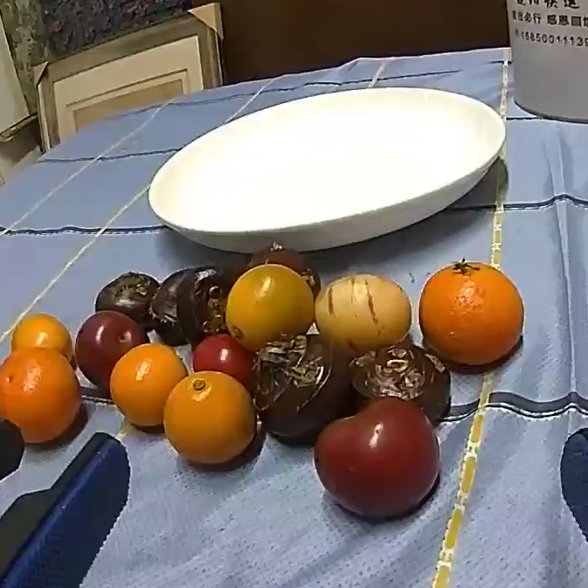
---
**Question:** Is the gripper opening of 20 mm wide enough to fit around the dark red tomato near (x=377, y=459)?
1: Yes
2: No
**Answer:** 2

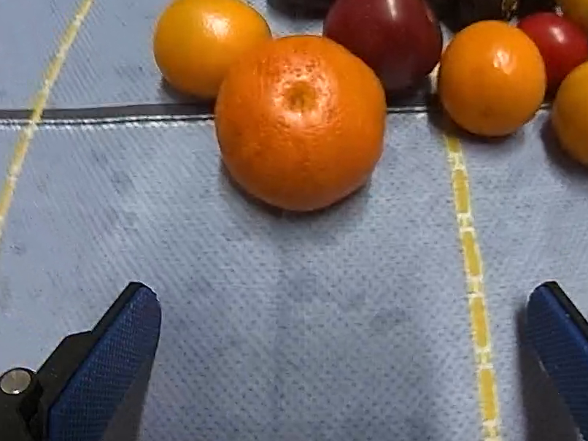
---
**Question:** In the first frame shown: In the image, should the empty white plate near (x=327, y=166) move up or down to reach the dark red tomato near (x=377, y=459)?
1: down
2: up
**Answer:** 1

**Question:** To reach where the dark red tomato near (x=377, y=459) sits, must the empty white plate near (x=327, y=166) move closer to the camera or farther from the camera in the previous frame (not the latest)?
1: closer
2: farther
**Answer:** 1

